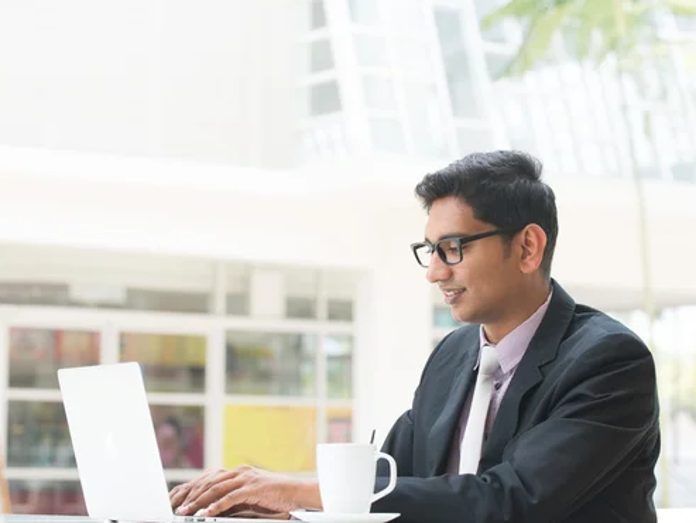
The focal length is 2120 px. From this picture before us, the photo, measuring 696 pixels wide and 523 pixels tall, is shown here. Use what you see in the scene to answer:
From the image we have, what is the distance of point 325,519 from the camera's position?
10.5 ft

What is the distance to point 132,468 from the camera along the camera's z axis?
3.36 meters

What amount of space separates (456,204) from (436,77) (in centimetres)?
1500

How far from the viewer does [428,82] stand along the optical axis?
18.7 meters

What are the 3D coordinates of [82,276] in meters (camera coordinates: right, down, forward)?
(-2.27, 0.13, 18.10)

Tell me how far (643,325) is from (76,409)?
2476cm

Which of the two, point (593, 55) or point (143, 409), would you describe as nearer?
point (143, 409)

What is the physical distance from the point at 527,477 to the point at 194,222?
14.3m

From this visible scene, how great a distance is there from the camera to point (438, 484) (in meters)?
3.50

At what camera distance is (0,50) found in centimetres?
1659

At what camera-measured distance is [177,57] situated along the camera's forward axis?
1745 cm

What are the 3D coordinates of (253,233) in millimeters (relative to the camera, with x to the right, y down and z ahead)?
(-806, -235, 18035)

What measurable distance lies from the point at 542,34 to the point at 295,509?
47.0ft

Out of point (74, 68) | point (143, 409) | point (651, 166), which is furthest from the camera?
point (651, 166)

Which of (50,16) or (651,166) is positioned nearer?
(50,16)

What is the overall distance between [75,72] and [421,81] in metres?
3.33

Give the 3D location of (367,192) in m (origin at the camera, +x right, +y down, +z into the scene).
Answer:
(0.17, -0.59, 18.29)

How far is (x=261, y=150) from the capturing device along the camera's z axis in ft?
57.3

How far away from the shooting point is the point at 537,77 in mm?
20088

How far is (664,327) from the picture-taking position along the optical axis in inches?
1294

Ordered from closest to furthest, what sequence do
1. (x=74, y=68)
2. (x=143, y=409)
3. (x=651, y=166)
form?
(x=143, y=409), (x=74, y=68), (x=651, y=166)

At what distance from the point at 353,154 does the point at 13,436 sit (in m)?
3.65

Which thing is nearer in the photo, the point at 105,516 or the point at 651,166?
the point at 105,516
